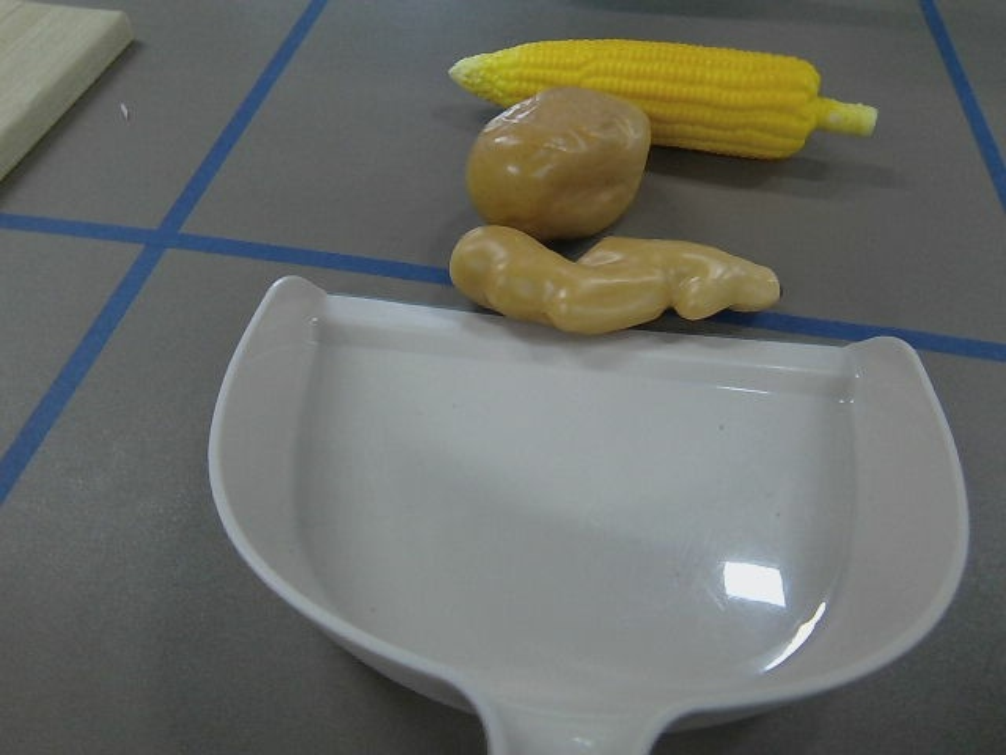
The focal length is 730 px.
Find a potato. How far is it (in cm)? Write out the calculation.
Position in the image: (557, 164)
Endpoints: (479, 136), (637, 188)
Span in the image = √((637 − 479)² + (188 − 136)²) = 166 px
True span ≈ 7.3 cm
Distance from the camera = focal length × true span ÷ span in the image = 730 × 7.3 ÷ 166 = 32.1 cm
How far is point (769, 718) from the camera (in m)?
0.21
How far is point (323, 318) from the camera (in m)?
0.29
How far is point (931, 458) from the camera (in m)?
0.23
